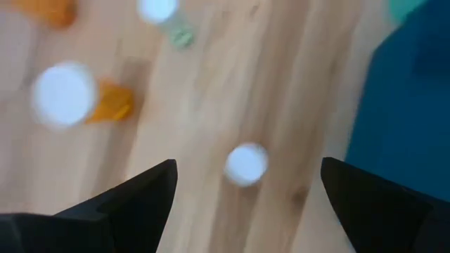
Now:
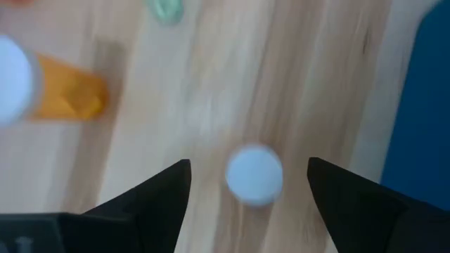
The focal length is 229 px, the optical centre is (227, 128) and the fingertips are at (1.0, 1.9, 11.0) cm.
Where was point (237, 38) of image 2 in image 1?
[235, 61]
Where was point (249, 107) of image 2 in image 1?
[244, 114]
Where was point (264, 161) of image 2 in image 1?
[255, 156]
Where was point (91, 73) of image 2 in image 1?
[119, 84]
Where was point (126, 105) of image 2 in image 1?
[147, 110]
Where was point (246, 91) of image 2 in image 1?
[242, 102]
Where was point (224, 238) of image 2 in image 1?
[222, 218]
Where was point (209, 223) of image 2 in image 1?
[210, 206]
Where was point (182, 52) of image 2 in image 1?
[192, 71]
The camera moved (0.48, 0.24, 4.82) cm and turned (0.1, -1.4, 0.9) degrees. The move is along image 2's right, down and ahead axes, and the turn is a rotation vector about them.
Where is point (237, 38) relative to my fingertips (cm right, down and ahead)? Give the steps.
Match in image 1: (235, 61)
Lens distortion: small
Corrected for the turn = (235, 61) rotated by (-0.1, 1.4, -0.9) degrees = (240, 61)
Shift in y = 61 - 38 = 23 px
Pixels from centre = 61 - 128 = -67 px
Depth = (focal length * move down - pixels from centre * move ahead) / shift = (229 * 0.24 - (-67) * 4.82) / 23 = (54.96 - (-322.94)) / 23 = 377.9 / 23 = 16.4 cm
Right of the camera = (x - centre x) * depth / focal length = (237 - 227) * 16.4 / 229 = 0.7 cm
Down from the camera = (y - centre y) * depth / focal length = (38 - 128) * 16.4 / 229 = -6.4 cm
Offset = (right, down, depth) - fingertips = (0.7, -6.4, 16.4) - (1.0, 1.9, 11.0) = (-0.3, -8.3, 5.4) cm
If I closed now, would that point be between the fingertips? no
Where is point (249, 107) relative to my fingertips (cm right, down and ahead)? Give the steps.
Match in image 1: (244, 114)
Lens distortion: small
Corrected for the turn = (244, 114) rotated by (-0.1, 1.4, -0.9) degrees = (249, 114)
Shift in y = 114 - 107 = 7 px, too small to triangulate
Depth: about 16.2 cm
Right of the camera = (x - centre x) * depth / focal length = (249 - 227) * 16.2 / 229 = 1.6 cm
Down from the camera = (y - centre y) * depth / focal length = (107 - 128) * 16.2 / 229 = -1.5 cm
Offset = (right, down, depth) - fingertips = (1.6, -1.5, 16.2) - (1.0, 1.9, 11.0) = (0.6, -3.4, 5.2) cm
If I closed now, would that point be between the fingertips? no
